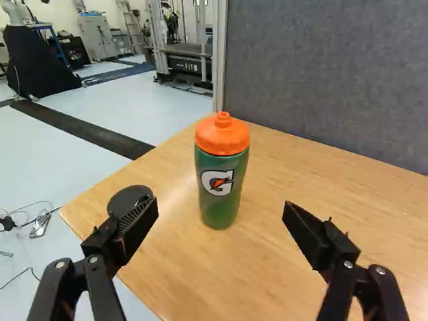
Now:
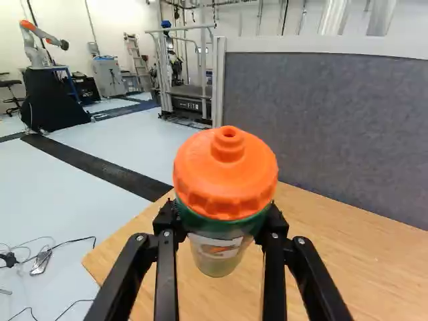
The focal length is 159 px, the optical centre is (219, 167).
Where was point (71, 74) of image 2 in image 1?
[57, 33]
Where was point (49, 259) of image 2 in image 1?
[48, 222]
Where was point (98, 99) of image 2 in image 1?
[88, 63]
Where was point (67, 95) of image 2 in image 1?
[54, 58]
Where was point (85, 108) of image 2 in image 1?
[74, 72]
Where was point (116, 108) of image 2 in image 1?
[108, 72]
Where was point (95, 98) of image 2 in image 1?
[85, 61]
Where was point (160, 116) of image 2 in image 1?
[155, 80]
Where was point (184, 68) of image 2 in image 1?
[181, 25]
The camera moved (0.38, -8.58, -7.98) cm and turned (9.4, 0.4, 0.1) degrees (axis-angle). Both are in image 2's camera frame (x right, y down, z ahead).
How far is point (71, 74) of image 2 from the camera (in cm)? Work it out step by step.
Same point in image 1: (57, 33)
Lens distortion: too large to triangulate
Depth by eye ≈ 414.3 cm
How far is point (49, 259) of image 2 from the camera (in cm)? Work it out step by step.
Same point in image 1: (48, 222)
Lens distortion: too large to triangulate
Depth by eye ≈ 106.3 cm
